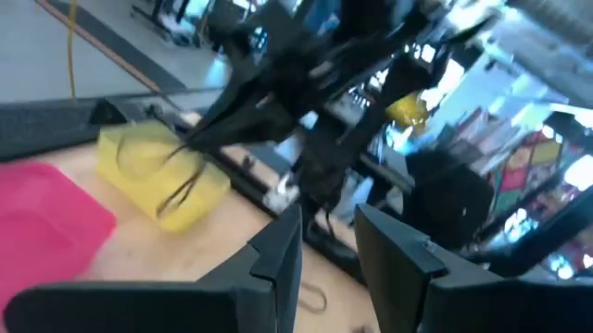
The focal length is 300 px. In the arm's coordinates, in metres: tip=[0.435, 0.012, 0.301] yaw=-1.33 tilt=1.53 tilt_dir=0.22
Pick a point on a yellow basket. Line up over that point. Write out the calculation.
Yellow basket: at (143, 176)
Where the gripper would land: below the image
Error right in the image ~ -0.135 m
Error up in the image ~ 0.302 m
Image right, in the arm's axes = (cos(yaw), sin(yaw)) = (cos(-1.33), sin(-1.33)) = (0.238, -0.971)
Image up, in the arm's axes = (-sin(yaw), cos(yaw)) = (0.971, 0.238)
Move = error right * image right + error up * image up = -0.135 * (0.238, -0.971) + 0.302 * (0.971, 0.238) = (0.261, 0.203) m
Target = tip + move = (0.435, 0.012) + (0.261, 0.203) = (0.696, 0.215) m
Distance to move = sqrt(0.261**2 + 0.203**2) = 0.331 m
Lined up already (within 0.02 m)? 0.331 >= 0.02, so no
